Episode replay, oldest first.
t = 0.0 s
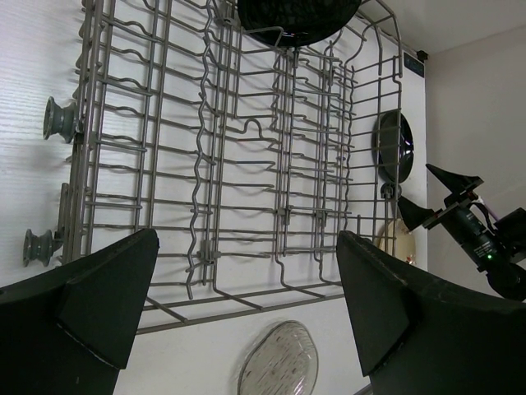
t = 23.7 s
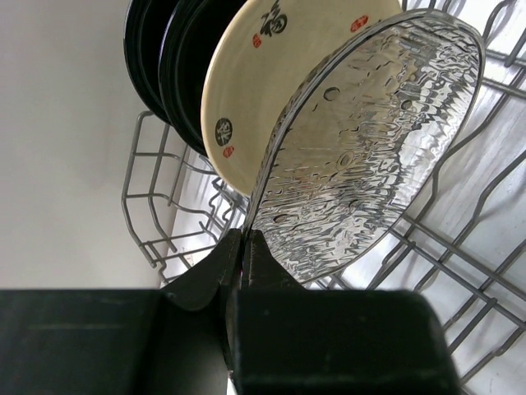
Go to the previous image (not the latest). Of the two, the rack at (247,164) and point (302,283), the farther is point (302,283).
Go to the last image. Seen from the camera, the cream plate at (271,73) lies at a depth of nineteen centimetres.
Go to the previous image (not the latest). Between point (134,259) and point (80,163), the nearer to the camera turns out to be point (134,259).
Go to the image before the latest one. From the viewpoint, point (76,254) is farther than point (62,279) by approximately thirteen centimetres.
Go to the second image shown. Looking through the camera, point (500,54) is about nineteen centimetres away.
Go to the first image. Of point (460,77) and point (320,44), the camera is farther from point (460,77).
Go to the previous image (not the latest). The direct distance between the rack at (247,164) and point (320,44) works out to twenty-five centimetres.
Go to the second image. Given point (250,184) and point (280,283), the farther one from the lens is point (250,184).
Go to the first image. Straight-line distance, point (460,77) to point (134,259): ninety-one centimetres.
